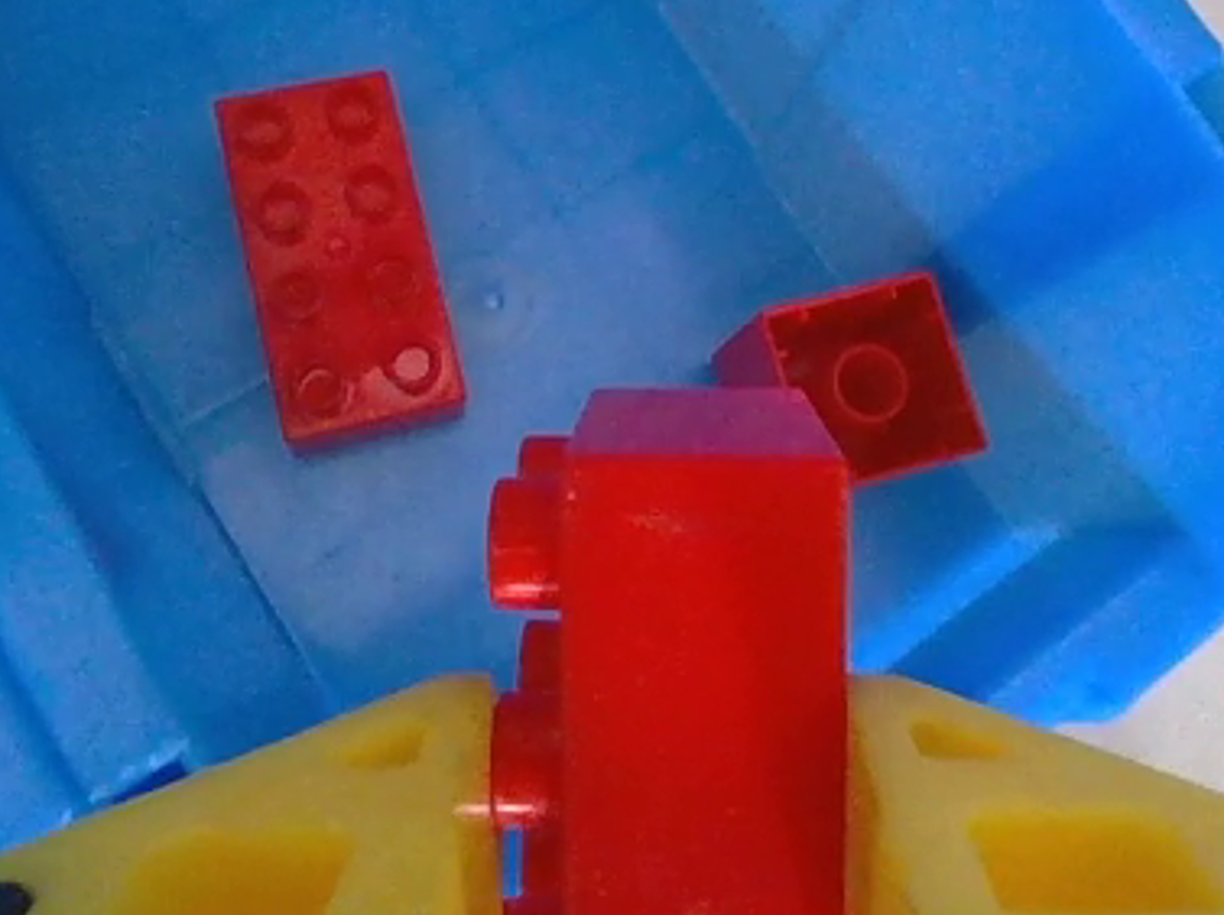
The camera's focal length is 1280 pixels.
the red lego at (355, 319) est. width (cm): 3.1
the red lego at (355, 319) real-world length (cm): 6.4
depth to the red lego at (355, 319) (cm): 22.6
